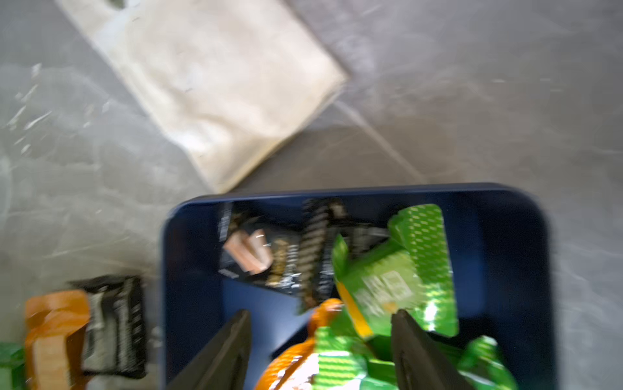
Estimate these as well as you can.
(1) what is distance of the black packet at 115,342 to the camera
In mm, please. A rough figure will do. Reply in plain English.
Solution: Its depth is about 169 millimeters.
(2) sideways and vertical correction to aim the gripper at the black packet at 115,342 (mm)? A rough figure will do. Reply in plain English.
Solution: That's 157 millimeters left and 82 millimeters down.
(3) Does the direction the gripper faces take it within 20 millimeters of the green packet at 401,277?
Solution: No.
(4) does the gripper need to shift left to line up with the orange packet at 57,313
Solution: Yes.
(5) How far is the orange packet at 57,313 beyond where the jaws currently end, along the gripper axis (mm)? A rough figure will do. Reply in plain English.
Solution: 58 millimeters ahead.
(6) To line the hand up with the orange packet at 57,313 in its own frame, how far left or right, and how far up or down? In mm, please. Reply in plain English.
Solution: Go 216 millimeters left and 74 millimeters down.
